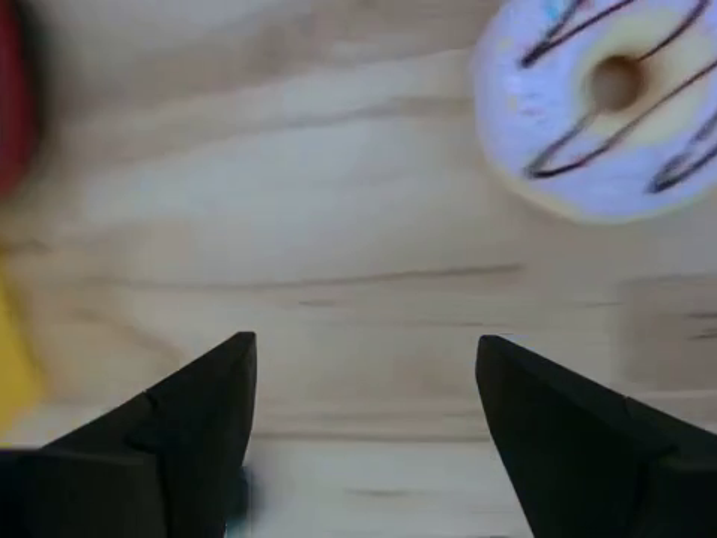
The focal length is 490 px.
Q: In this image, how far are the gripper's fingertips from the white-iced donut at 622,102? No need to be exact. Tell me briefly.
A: The Euclidean distance from the gripper fingertips to the white-iced donut at 622,102 is 11cm.
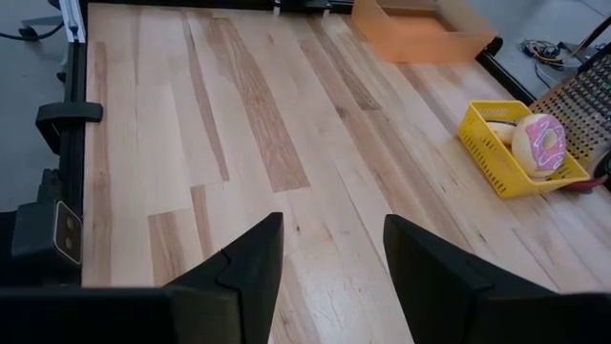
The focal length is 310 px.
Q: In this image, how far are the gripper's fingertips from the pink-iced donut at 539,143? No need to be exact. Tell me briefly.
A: The Euclidean distance from the gripper fingertips to the pink-iced donut at 539,143 is 40cm.
